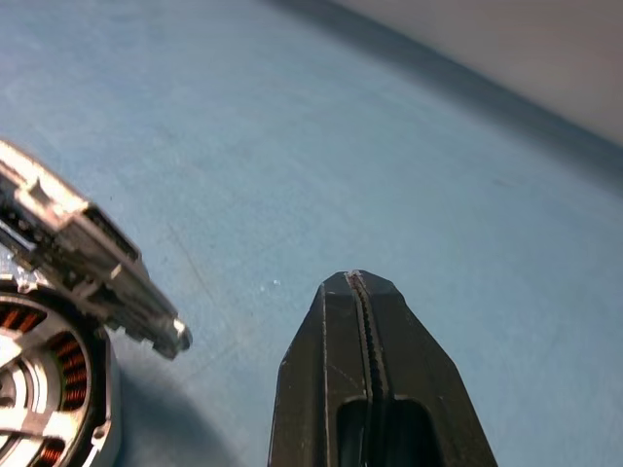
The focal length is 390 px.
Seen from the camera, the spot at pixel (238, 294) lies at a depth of 20 cm.
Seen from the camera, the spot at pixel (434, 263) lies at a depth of 24 cm.
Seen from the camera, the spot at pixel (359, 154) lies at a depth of 31 cm.
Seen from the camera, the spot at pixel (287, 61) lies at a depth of 40 cm.
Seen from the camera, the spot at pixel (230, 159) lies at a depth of 27 cm.
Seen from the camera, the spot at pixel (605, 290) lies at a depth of 25 cm.
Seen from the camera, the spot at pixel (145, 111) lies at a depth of 30 cm.
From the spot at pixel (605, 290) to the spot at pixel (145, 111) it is 35 cm.
